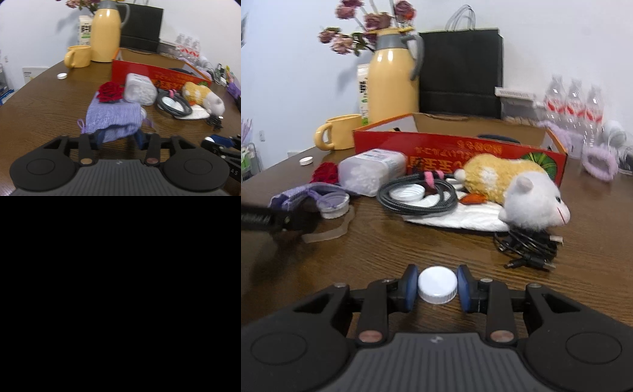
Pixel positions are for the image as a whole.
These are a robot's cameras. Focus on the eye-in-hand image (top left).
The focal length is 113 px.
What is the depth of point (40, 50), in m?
0.721
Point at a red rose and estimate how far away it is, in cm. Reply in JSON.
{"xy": [110, 92], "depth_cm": 22.5}
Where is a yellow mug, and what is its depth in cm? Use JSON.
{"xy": [78, 58], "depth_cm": 38.2}
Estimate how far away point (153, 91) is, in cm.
23.0
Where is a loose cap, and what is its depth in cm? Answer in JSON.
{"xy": [62, 76], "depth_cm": 31.5}
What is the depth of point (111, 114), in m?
0.150
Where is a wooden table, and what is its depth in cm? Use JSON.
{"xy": [37, 108], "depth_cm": 19.7}
